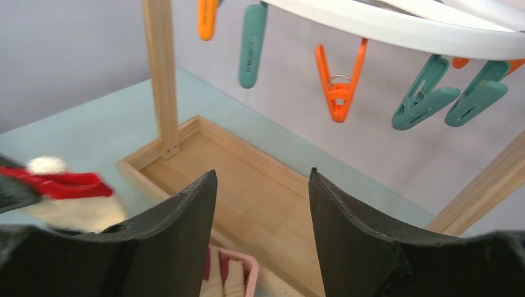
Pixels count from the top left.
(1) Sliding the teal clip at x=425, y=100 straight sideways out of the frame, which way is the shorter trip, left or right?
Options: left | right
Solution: right
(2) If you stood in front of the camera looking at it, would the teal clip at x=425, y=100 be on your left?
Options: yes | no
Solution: yes
